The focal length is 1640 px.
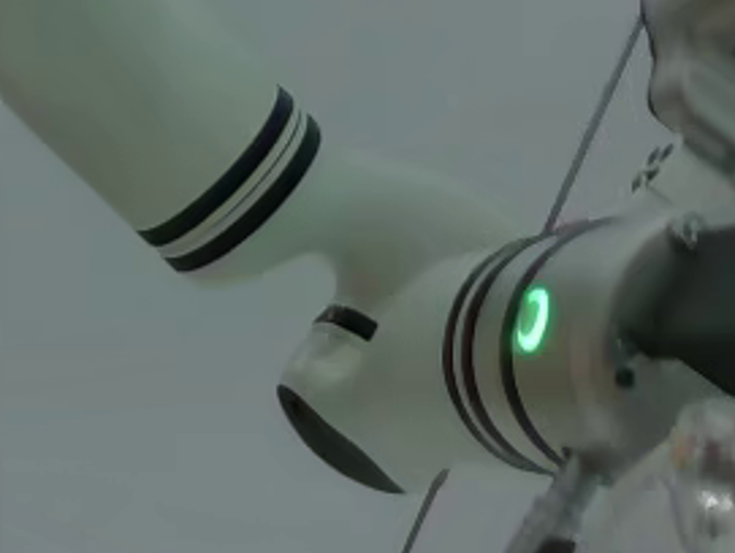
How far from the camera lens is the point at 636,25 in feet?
2.635

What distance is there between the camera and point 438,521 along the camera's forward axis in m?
0.824

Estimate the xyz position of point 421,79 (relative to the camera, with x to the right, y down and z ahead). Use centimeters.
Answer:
(2.6, -9.6, 80.5)

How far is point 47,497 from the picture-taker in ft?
2.702

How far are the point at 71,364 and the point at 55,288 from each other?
0.129 ft

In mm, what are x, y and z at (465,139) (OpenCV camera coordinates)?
(47, -67, 808)

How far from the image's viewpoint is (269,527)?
82.5cm

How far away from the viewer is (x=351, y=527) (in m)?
0.825

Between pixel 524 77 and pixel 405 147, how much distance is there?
0.066 m

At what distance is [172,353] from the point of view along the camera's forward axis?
81.9 cm

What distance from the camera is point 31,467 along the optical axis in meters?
0.823

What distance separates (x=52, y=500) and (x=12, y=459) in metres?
0.029

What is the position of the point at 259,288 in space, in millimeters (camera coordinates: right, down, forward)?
(-54, 6, 816)

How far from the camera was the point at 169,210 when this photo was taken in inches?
18.35

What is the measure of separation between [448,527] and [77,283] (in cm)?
22.2

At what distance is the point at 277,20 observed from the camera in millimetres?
802
